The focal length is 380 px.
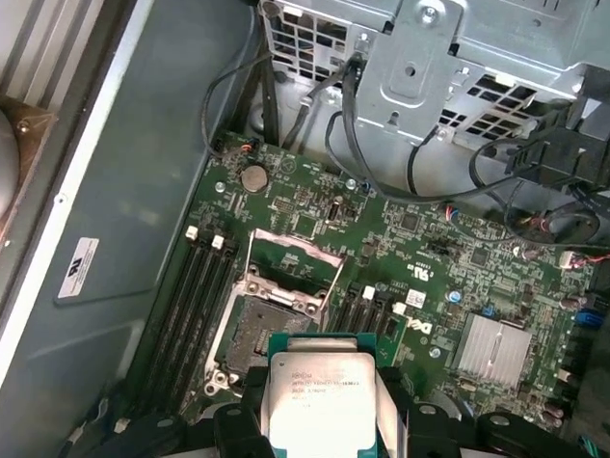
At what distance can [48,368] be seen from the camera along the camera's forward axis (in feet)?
0.62

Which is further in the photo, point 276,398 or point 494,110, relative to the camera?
point 494,110

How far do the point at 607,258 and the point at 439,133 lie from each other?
0.15 meters

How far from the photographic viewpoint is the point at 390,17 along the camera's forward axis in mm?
222

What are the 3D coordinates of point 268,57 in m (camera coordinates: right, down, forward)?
(-0.028, -0.131, 0.291)

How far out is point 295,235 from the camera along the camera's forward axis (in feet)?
0.96

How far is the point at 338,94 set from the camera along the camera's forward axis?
1.015ft

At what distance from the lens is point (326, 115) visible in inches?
12.42

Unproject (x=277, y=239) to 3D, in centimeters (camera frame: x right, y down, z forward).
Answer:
(-2.1, 0.8, 29.2)

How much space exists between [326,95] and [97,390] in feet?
0.91

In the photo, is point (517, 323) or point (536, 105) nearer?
point (536, 105)

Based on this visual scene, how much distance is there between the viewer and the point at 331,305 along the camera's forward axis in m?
0.29

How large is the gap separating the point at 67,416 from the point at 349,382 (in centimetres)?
18.8

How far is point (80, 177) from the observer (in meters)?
0.15

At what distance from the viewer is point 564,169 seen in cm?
21.8

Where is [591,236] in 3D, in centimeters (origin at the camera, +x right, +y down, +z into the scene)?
(21.2, 0.6, 28.2)

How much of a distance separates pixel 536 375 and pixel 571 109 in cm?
18.9

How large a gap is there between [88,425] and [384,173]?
11.05 inches

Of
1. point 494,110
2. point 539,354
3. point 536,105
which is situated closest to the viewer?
point 536,105

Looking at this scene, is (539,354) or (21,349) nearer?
(21,349)

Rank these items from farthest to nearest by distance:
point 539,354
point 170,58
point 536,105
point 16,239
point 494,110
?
point 539,354, point 494,110, point 536,105, point 170,58, point 16,239

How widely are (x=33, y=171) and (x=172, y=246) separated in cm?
15.0

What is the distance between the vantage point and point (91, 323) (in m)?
0.21
